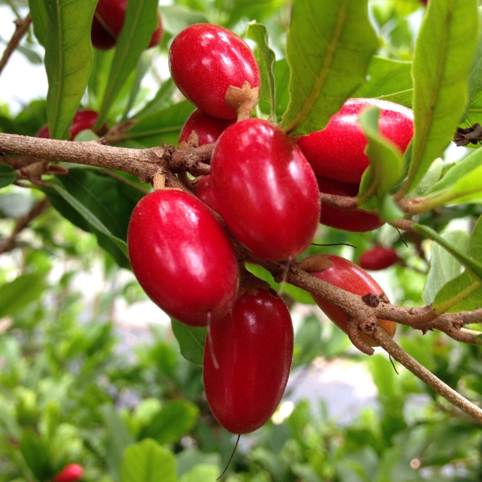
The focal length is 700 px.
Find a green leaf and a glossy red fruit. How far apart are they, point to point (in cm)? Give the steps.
Green leaf: at (265, 65), depth: about 12.1 cm
Glossy red fruit: at (249, 361), depth: about 11.8 cm
Difference across the image: about 5.1 cm
Depth difference = 12.1 - 11.8 = 0.3 cm
Straight-line distance = sqrt(difference across the image^2 + depth difference^2) = sqrt(5.1^2 + 0.3^2) = 5.1 cm
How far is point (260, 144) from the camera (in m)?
0.103
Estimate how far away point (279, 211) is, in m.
0.100
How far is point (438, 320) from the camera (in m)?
0.115
